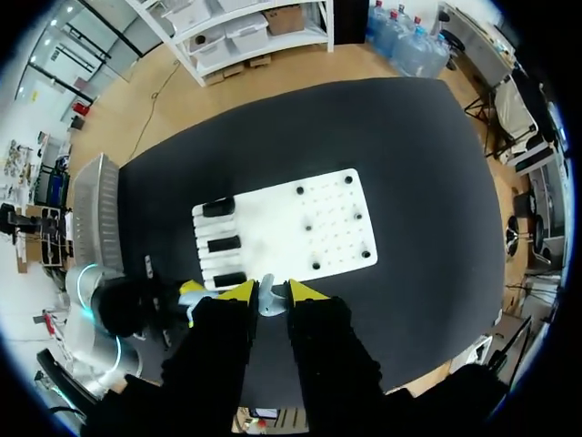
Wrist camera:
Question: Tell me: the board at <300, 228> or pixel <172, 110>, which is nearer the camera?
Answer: board at <300, 228>

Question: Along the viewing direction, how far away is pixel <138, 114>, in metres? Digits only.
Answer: 1.478

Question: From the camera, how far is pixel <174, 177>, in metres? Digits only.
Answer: 0.360

